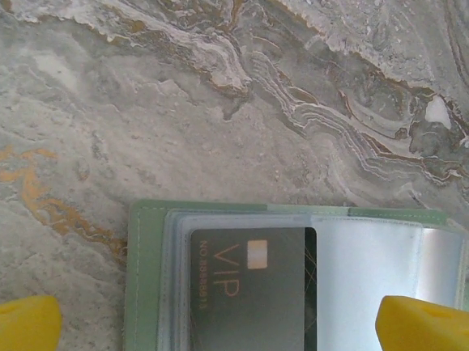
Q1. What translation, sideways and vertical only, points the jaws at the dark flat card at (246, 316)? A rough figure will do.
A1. 1 cm to the right; 2 cm down

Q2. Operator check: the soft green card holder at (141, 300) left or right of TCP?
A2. left

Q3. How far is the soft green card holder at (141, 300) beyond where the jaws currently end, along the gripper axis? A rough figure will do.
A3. 2 cm

